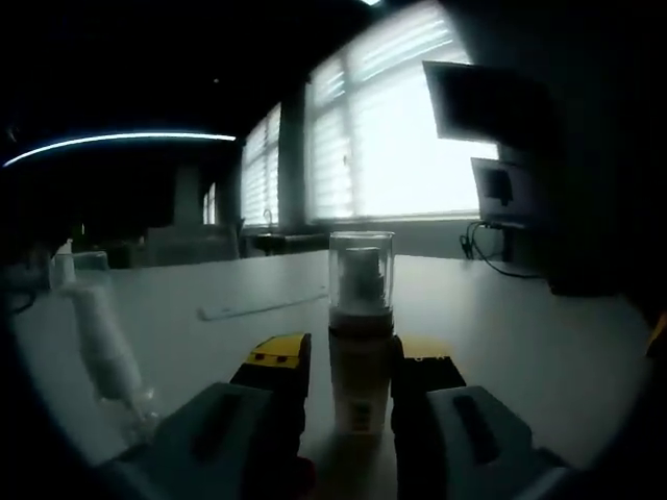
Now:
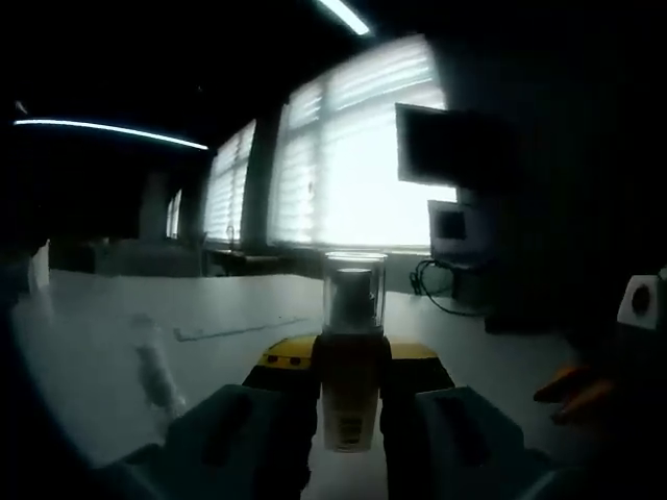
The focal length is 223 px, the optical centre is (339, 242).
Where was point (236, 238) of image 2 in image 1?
[274, 221]
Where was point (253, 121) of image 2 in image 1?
[278, 104]
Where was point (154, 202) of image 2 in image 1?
[187, 196]
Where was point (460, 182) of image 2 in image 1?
[502, 139]
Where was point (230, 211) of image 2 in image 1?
[266, 196]
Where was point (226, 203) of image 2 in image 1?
[261, 189]
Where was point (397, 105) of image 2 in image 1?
[426, 64]
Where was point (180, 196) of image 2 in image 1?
[214, 188]
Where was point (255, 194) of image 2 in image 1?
[289, 175]
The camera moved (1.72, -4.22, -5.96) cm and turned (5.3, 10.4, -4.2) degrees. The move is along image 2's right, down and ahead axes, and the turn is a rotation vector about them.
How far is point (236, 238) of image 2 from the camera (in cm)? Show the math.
Same point in image 1: (274, 221)
Lens distortion: too large to triangulate
Estimated depth ≈ 248.7 cm
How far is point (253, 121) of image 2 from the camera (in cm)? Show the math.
Same point in image 1: (278, 104)
Lens distortion: too large to triangulate
Estimated depth ≈ 254.6 cm
